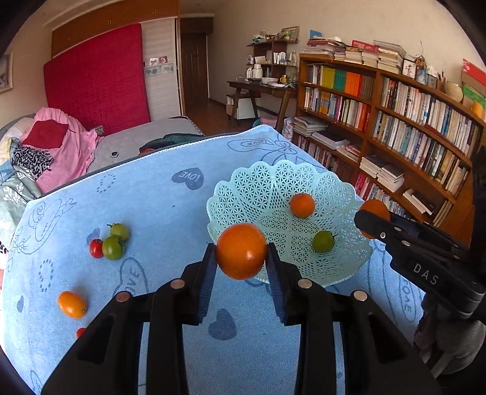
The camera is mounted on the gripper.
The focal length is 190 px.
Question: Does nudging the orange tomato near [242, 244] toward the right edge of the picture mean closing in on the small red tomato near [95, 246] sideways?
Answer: no

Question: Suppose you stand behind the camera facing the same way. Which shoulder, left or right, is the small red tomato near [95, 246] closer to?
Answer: left

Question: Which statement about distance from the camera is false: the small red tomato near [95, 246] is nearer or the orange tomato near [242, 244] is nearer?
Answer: the small red tomato is nearer

